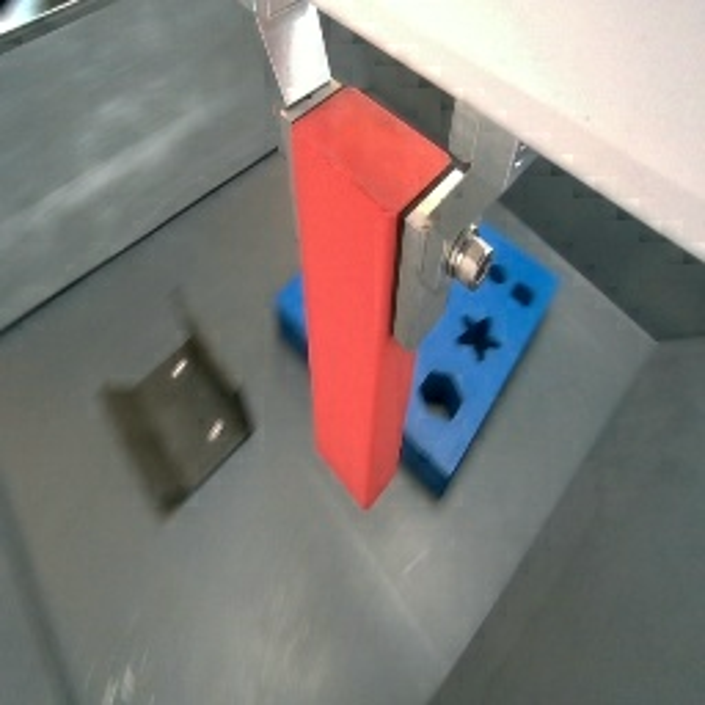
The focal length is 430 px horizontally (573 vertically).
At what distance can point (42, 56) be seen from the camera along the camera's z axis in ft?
1.647

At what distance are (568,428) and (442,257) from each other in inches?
16.69

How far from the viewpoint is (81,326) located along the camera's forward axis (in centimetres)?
51.2

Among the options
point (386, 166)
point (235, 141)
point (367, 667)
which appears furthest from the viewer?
point (235, 141)

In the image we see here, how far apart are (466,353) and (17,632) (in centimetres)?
44.4

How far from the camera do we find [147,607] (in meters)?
0.387

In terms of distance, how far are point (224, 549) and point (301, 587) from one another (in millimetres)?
79

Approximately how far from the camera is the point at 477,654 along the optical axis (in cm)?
35.8

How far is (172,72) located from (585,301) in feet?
1.907

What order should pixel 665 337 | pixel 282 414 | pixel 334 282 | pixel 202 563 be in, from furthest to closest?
1. pixel 665 337
2. pixel 282 414
3. pixel 202 563
4. pixel 334 282

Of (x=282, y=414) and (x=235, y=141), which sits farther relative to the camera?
(x=235, y=141)

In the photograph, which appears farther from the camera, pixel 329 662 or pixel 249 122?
pixel 249 122

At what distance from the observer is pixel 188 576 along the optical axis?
397mm

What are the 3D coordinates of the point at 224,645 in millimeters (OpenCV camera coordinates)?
(-105, 194, 375)

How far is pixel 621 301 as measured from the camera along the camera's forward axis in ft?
1.713

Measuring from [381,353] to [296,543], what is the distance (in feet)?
1.015

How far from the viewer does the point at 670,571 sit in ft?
1.037

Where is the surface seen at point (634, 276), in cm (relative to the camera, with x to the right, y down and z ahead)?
(34.2, -6.7, 50.1)

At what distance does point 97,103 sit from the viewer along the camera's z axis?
1.738ft

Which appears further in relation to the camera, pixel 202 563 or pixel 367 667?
pixel 202 563

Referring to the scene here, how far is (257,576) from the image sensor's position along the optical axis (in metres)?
0.398

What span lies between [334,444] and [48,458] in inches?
15.35

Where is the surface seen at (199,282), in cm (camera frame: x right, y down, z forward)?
(-18.3, -6.6, 54.1)
